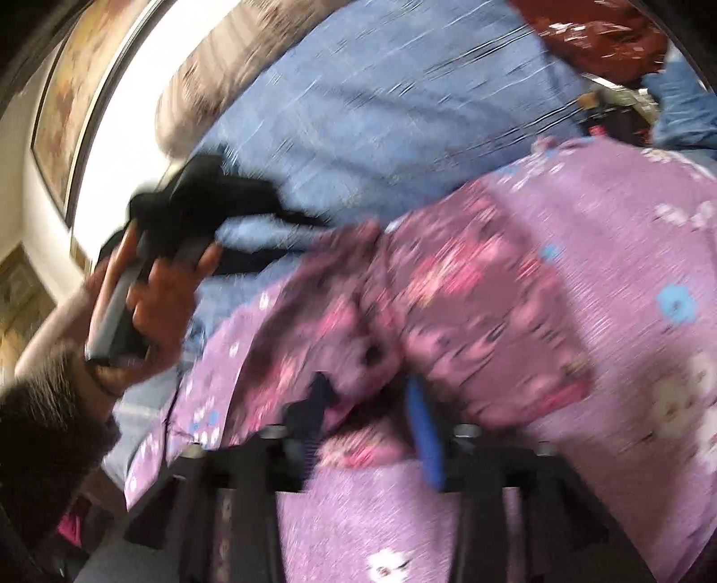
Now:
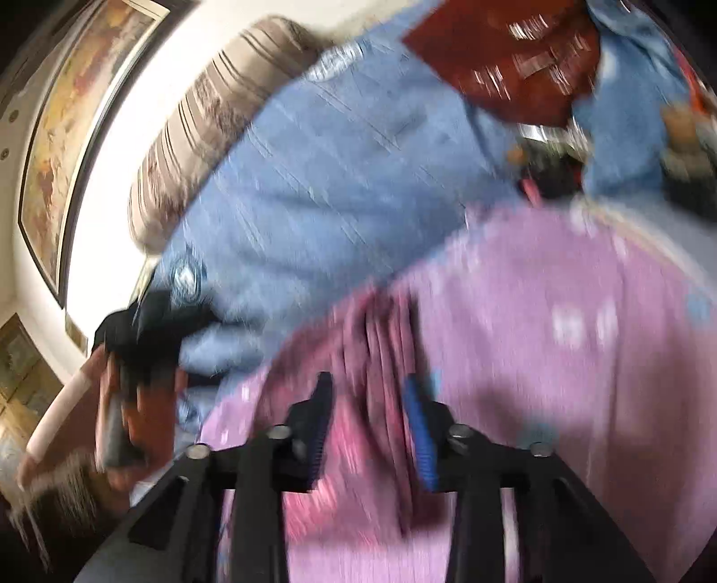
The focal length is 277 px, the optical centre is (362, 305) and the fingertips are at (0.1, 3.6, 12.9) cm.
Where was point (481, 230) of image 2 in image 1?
[553, 152]
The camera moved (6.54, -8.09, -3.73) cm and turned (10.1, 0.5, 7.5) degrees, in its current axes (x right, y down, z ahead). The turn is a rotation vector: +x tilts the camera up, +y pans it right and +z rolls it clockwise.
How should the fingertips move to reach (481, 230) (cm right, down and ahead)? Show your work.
In image 1: (553, 152)
Lens distortion: too large to triangulate
Depth by eye ~ 30.6 cm
Right of the camera ~ 14.5 cm
Down from the camera ~ -9.2 cm
From the fingertips = (right, down, depth) - fingertips = (14.5, -9.2, 30.6) - (0.1, 3.6, 12.9) = (14.4, -12.8, 17.7) cm
Would closing now pinch that exact spot? no
